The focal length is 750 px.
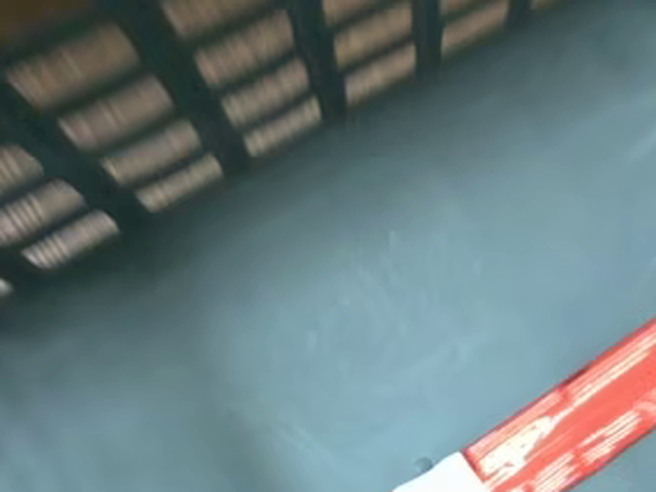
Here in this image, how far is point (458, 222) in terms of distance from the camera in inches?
10.26

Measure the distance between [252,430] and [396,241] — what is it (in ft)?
0.260

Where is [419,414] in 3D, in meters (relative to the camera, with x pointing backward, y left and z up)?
(-0.250, -0.031, -0.057)

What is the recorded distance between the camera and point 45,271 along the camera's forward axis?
256 mm

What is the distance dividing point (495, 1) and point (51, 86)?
0.132 metres

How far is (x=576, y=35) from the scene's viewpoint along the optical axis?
266mm

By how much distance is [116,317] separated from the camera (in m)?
0.267

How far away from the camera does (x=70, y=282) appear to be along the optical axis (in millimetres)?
265

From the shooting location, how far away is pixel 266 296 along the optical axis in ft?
0.862

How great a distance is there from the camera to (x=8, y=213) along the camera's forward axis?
8.69 inches

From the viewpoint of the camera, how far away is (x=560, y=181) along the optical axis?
259 mm

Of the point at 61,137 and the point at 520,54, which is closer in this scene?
the point at 61,137

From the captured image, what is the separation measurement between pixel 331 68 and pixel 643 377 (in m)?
0.144

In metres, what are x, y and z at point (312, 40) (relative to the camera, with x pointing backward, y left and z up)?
(-0.213, 0.003, 0.056)

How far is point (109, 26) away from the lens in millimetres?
176

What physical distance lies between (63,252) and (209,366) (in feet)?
0.185

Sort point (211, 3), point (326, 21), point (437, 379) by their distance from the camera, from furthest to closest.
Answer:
point (437, 379)
point (326, 21)
point (211, 3)

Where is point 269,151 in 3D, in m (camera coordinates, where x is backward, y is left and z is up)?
(-0.254, 0.018, 0.031)

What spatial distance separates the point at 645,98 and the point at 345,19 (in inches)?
4.78

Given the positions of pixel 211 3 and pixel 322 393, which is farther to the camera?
pixel 322 393

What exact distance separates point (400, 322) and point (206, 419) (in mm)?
71

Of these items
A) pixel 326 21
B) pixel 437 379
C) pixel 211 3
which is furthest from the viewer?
pixel 437 379

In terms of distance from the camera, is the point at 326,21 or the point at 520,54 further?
the point at 520,54
